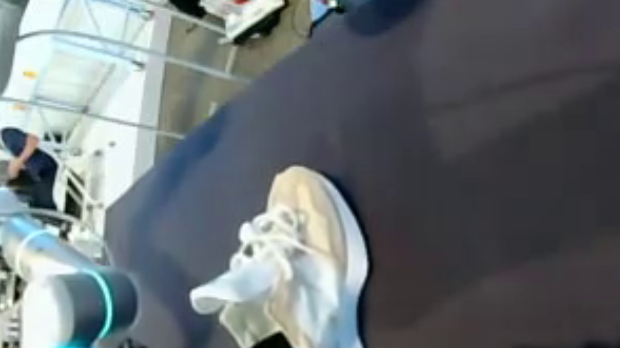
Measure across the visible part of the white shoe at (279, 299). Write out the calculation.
Real size ≈ 16.6 cm
Opposite edges: (190, 298), (357, 300)
Size in the image = √((357 - 190)² + (300 - 298)²) = 167 px
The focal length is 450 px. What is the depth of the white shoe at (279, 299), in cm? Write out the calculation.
Distance = focal length × real size / size in the image = 450 × 16.6 / 167 = 44.7 cm
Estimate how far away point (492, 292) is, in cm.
35.0
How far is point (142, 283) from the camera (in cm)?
94.6
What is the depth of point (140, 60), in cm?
317.6
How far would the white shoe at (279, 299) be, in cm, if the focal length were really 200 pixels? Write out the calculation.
Distance = focal length × real size / size in the image = 200 × 16.6 / 167 = 19.9 cm
